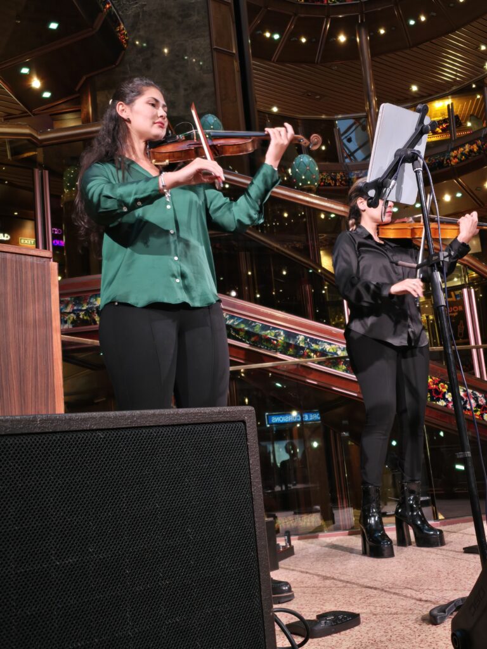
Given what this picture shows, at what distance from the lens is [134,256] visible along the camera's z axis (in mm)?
1799

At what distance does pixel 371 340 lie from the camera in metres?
2.75

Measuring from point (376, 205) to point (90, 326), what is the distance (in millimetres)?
3777

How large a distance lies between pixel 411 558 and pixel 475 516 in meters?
0.93

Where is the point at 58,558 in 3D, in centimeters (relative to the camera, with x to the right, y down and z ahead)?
(-25, 32, 89)

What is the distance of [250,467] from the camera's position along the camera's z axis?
114 centimetres

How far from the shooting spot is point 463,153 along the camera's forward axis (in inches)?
527

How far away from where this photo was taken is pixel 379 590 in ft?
6.63

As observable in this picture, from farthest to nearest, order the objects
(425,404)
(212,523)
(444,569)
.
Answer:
(425,404), (444,569), (212,523)

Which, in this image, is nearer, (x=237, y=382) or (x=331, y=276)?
(x=237, y=382)

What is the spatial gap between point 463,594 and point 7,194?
481cm

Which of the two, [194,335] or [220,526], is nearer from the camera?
[220,526]

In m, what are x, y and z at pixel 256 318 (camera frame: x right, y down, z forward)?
(0.10, -0.05, 5.12)

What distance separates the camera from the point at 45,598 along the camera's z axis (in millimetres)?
865

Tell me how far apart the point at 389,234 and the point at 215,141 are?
120 centimetres

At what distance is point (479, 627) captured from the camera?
3.81ft

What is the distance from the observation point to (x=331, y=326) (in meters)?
5.03

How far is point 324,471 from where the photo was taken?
3381mm

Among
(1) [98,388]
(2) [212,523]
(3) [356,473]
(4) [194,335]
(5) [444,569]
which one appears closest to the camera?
(2) [212,523]

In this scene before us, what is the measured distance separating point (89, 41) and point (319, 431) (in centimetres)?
725

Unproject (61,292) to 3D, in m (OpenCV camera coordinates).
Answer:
(-1.51, -0.27, 5.45)

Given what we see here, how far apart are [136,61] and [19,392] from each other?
8.31 m

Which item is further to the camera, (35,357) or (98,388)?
(98,388)
